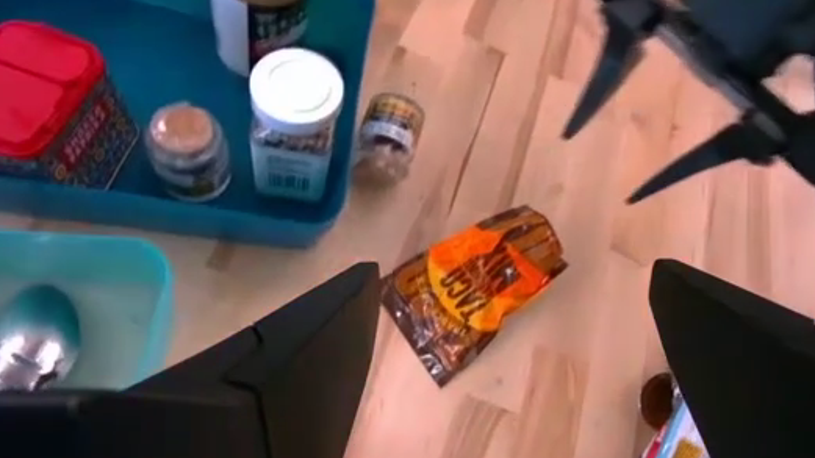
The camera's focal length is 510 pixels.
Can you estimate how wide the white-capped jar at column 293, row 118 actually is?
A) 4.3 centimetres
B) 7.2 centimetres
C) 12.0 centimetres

A)

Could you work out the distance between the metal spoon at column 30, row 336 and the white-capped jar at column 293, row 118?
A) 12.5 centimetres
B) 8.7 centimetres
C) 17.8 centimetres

C)

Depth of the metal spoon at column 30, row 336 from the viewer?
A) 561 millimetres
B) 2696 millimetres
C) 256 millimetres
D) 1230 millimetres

C)

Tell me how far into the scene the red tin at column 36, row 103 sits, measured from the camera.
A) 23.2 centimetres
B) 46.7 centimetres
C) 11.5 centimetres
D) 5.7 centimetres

A)

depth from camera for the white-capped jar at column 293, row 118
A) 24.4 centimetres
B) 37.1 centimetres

A)

